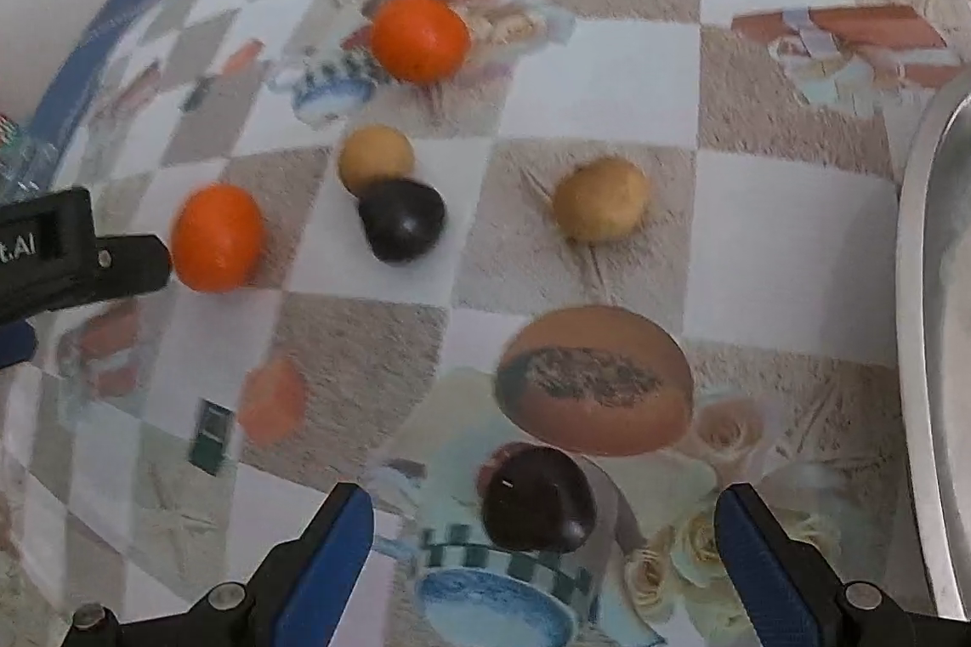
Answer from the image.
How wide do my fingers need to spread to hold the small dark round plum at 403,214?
1.0in
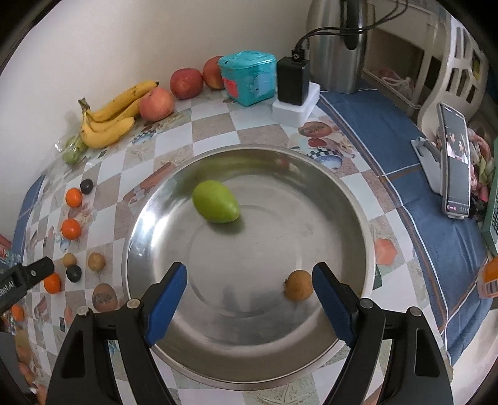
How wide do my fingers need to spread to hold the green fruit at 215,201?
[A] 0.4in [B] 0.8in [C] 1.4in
C
